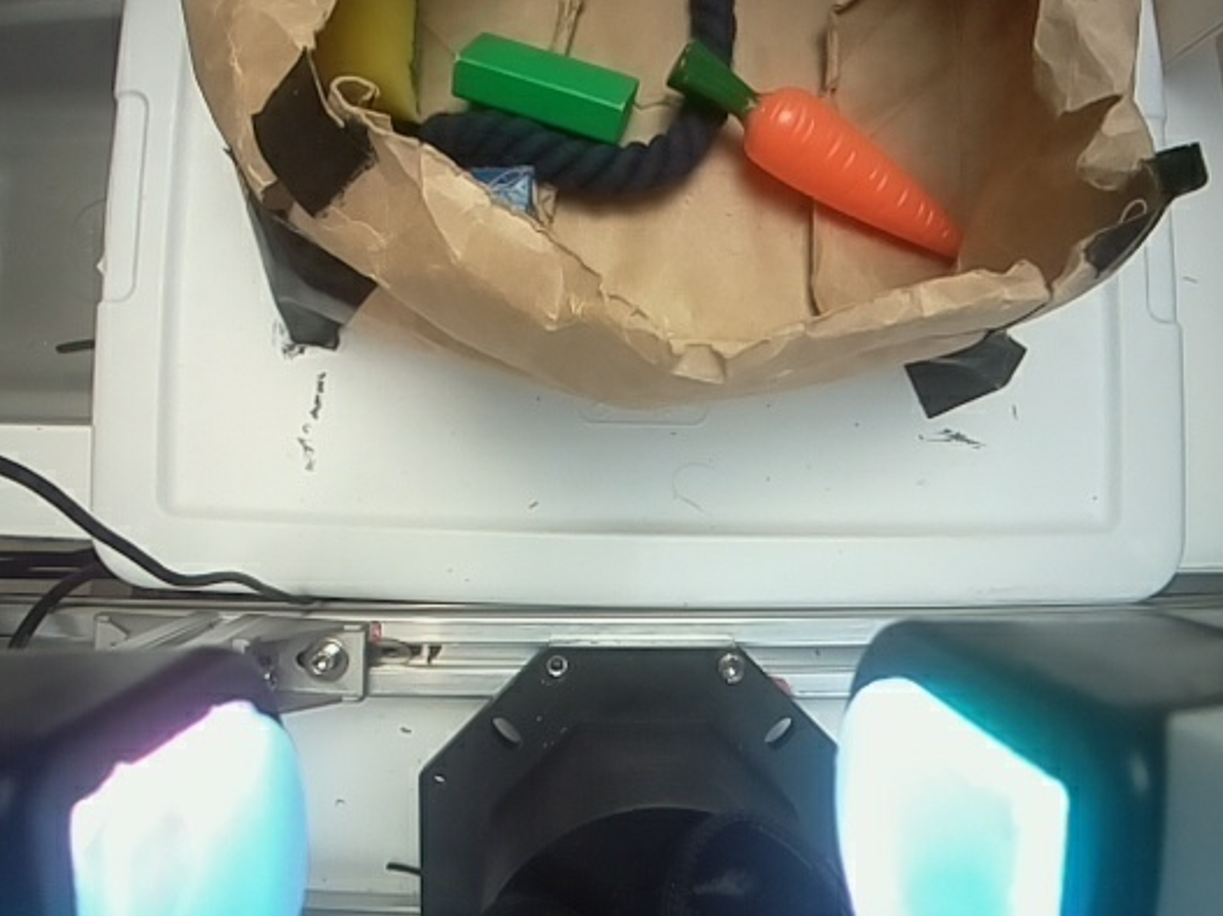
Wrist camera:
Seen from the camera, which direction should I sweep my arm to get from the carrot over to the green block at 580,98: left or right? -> Left
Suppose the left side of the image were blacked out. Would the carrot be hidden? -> No
